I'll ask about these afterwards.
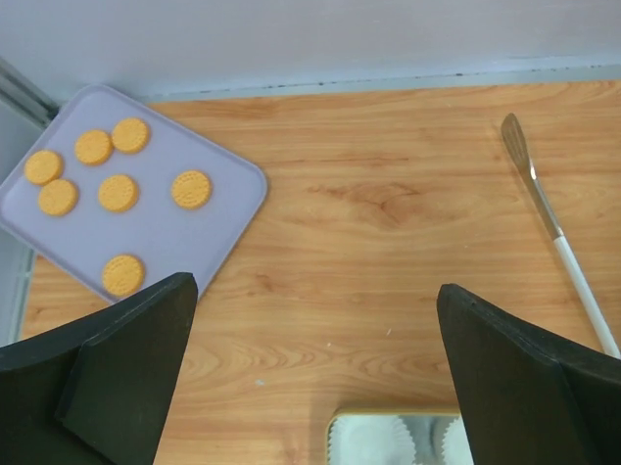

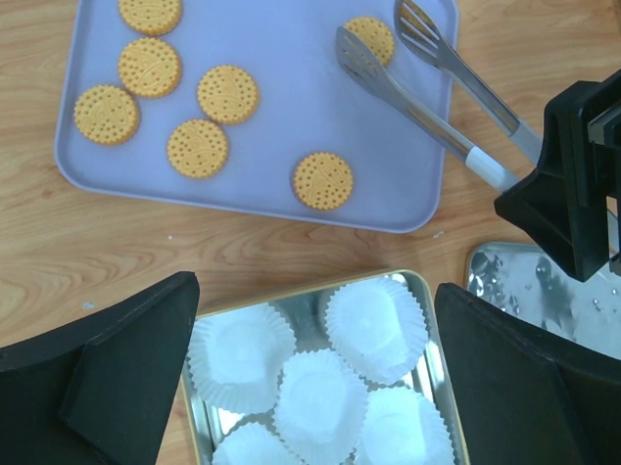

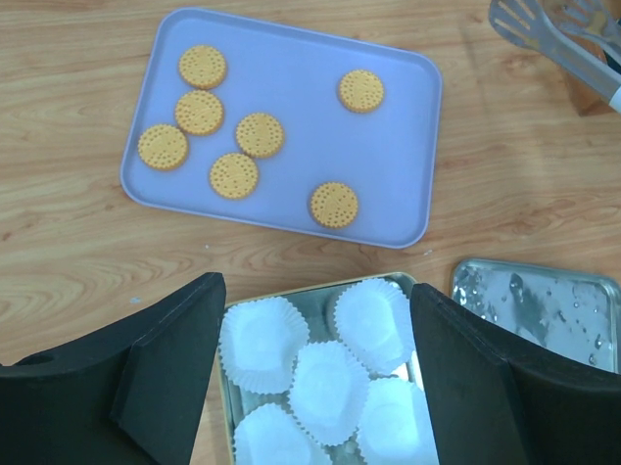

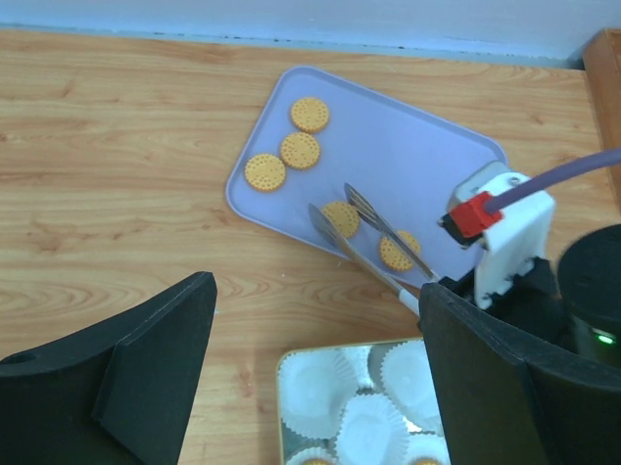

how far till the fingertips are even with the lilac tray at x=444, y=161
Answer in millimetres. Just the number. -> 333
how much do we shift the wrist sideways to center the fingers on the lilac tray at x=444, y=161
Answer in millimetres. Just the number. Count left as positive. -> -154
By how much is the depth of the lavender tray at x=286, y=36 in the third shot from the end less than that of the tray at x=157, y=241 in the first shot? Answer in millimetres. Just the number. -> 146
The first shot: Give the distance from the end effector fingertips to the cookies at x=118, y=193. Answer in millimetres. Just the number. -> 450
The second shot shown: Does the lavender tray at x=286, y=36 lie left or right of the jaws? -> left
